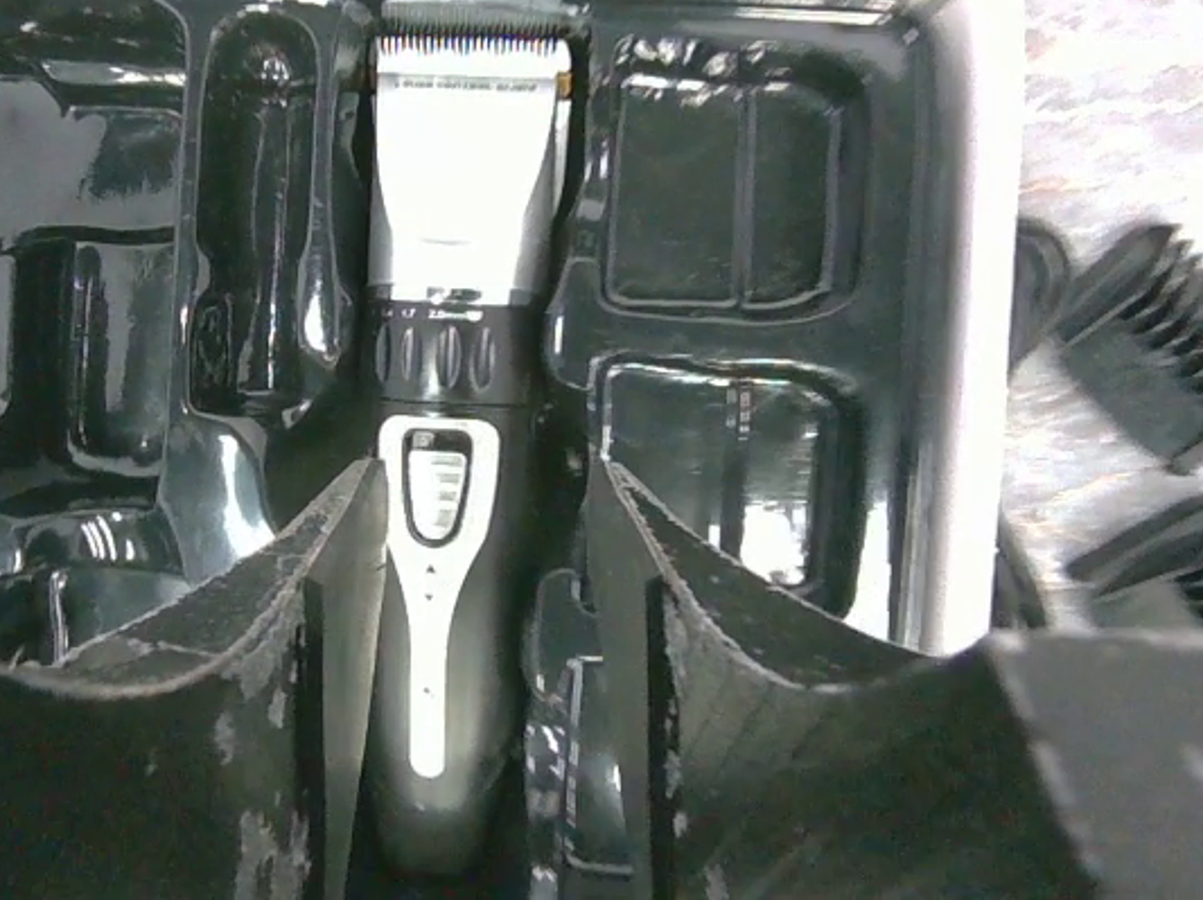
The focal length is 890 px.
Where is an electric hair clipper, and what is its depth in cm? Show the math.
Location: (470, 116)
Edge pixels: (377, 435), (531, 439)
Size in the image = √((531 − 377)² + (439 − 435)²) = 154 px
Actual size ≈ 3.1 cm
Distance from the camera = focal length × actual size / size in the image = 890 × 3.1 / 154 = 17.9 cm
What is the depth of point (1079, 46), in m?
0.215
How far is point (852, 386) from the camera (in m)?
0.167
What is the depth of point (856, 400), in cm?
16.7
